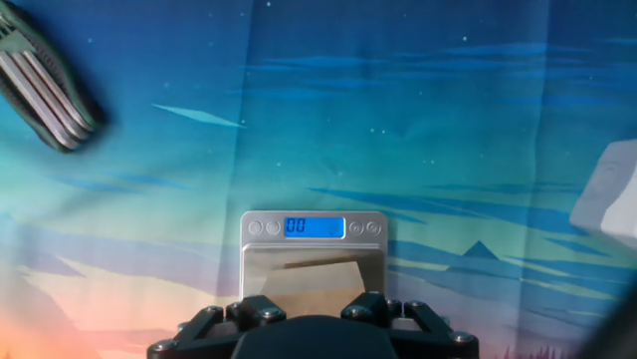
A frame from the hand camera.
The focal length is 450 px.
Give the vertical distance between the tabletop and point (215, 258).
Its height is 0.0 in.

